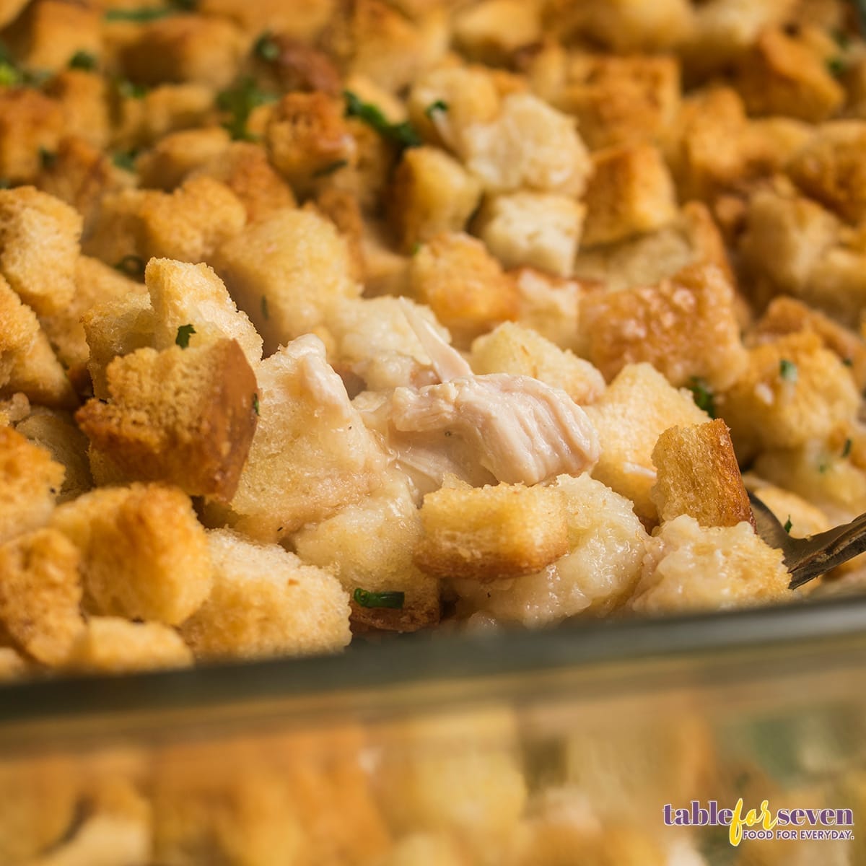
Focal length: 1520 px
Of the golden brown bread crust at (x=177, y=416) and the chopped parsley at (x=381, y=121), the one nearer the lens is the golden brown bread crust.
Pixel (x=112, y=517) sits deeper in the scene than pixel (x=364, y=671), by 2.7 centimeters.
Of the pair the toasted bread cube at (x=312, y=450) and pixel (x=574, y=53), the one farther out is pixel (x=574, y=53).
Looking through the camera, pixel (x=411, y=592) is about 18.3 centimeters away.
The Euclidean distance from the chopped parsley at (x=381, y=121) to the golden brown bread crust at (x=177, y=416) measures 10.3 centimeters.
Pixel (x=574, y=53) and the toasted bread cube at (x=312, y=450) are 13.3 centimeters apart.
